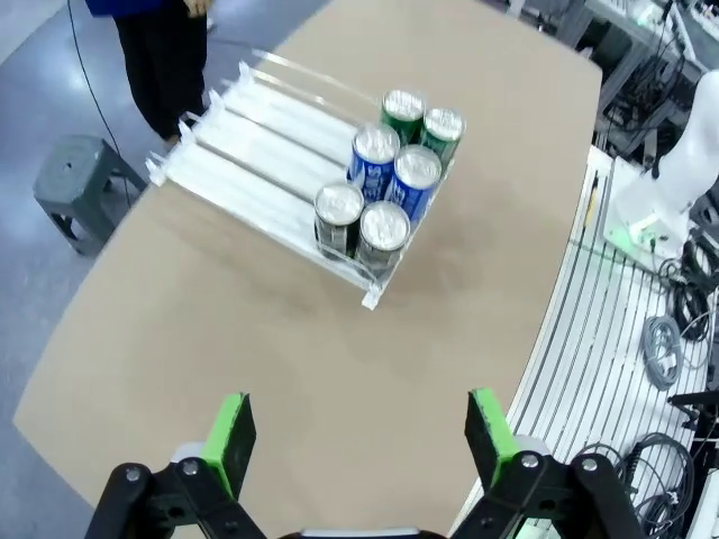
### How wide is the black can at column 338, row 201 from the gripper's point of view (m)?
0.045 m

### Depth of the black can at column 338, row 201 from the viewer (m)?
0.421 m

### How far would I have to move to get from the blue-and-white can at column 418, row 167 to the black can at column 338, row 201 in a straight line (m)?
0.093 m

